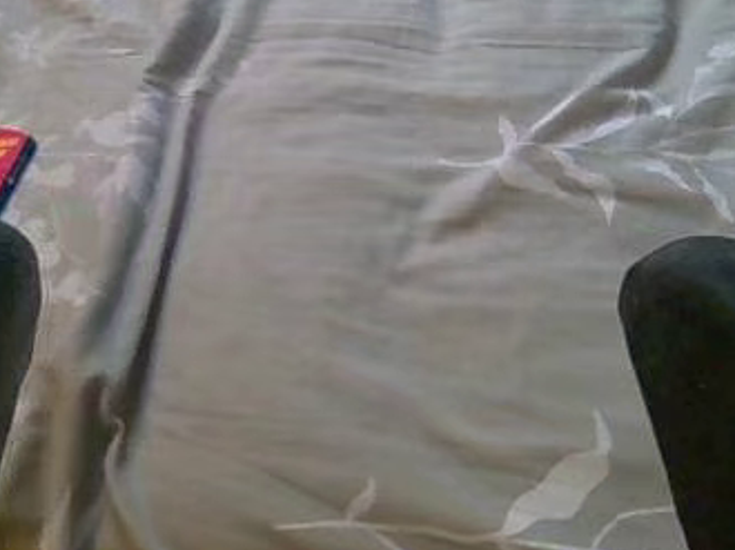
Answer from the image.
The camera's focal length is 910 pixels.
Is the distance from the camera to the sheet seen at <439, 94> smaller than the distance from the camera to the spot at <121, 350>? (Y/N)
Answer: N
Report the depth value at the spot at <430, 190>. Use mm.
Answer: 499mm
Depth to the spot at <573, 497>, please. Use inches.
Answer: 15.8in
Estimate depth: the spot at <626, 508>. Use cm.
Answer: 39.6cm
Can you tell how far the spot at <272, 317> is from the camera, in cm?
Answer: 46.4cm
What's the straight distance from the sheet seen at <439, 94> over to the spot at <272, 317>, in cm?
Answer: 17.5cm
